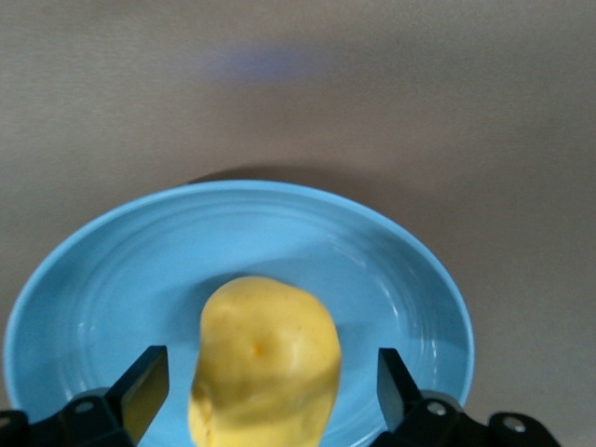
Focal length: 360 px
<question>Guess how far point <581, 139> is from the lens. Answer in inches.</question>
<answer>About 6 in.</answer>
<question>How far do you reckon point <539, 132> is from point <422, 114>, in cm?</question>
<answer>That's roughly 5 cm.</answer>
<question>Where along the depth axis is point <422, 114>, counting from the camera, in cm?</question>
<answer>Roughly 15 cm from the viewpoint.</answer>
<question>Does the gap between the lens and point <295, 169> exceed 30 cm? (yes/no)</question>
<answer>No.</answer>
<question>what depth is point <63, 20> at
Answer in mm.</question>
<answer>Roughly 125 mm from the viewpoint.</answer>
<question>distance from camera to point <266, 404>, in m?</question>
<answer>Depth: 0.13 m.</answer>
